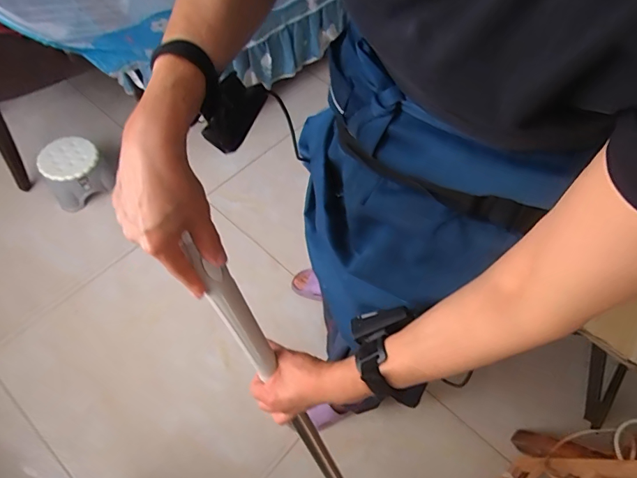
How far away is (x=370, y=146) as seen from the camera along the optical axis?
1.262 ft

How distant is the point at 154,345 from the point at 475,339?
3.530 feet

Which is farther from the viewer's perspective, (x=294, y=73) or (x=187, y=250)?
(x=294, y=73)

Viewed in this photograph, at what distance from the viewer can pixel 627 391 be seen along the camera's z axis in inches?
46.35

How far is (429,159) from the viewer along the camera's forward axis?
1.138ft

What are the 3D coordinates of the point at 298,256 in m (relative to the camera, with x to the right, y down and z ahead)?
(-0.068, 0.059, 1.426)

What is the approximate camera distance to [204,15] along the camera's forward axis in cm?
34.2

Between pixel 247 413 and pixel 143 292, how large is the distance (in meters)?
0.466

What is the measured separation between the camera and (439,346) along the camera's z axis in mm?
364

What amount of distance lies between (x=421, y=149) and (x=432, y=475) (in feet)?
3.399

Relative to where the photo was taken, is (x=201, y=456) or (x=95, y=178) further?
(x=95, y=178)

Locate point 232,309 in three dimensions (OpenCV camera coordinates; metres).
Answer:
(-0.090, 0.074, 0.440)

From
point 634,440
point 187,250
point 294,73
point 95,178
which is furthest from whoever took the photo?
point 294,73

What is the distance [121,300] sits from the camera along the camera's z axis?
123.5 centimetres

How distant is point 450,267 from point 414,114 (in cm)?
15.9

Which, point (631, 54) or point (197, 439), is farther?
point (197, 439)

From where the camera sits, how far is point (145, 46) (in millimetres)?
1188

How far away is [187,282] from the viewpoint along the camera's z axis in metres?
0.389

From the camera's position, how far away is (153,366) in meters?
1.189

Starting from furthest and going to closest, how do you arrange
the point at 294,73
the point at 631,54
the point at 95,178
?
the point at 294,73
the point at 95,178
the point at 631,54

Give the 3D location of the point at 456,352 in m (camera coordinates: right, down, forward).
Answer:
(0.117, 0.096, 0.356)

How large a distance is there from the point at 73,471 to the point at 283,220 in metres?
0.891

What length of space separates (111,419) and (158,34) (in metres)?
1.056
